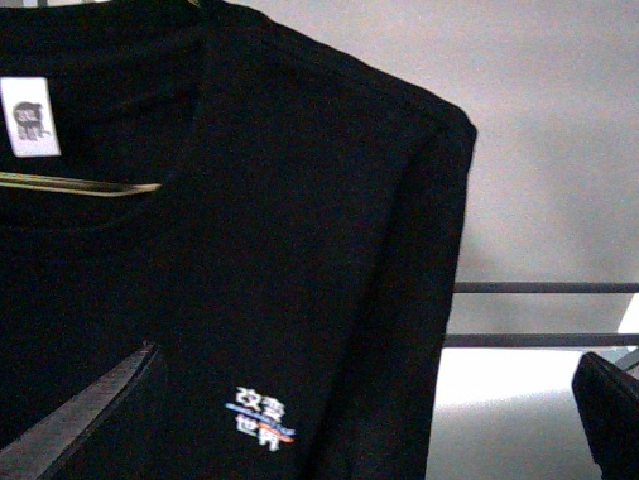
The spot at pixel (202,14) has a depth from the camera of 9.3 in.
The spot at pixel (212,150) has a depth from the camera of 9.5 in.
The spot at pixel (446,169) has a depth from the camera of 10.6 in.
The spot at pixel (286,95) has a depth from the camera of 9.9 in.
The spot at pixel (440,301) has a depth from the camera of 11.5 in.
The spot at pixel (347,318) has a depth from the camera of 11.6 in.
